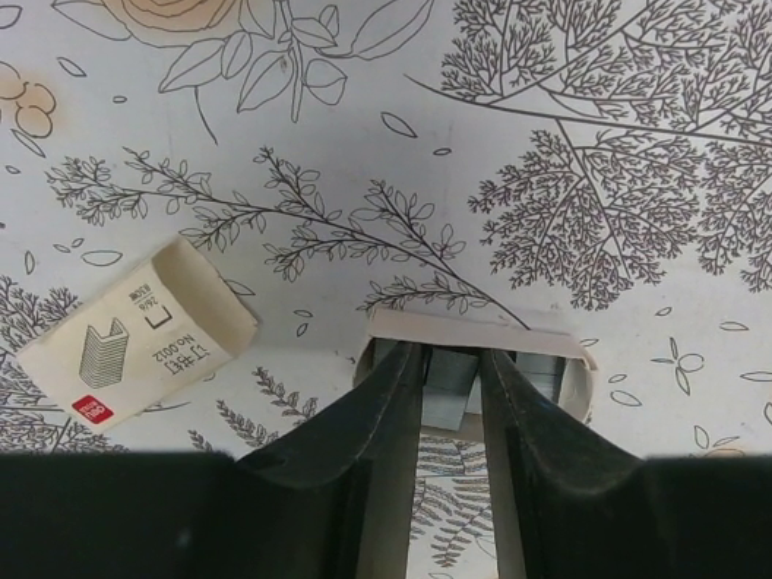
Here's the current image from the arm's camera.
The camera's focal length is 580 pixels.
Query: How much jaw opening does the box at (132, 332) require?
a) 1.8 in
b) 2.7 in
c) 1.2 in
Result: c
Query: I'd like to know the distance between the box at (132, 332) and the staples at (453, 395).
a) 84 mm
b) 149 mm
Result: a
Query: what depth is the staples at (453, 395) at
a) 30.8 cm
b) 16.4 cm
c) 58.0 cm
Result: b
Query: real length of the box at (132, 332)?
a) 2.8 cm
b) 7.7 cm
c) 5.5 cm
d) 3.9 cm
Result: c
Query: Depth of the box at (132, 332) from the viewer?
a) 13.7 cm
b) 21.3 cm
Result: a
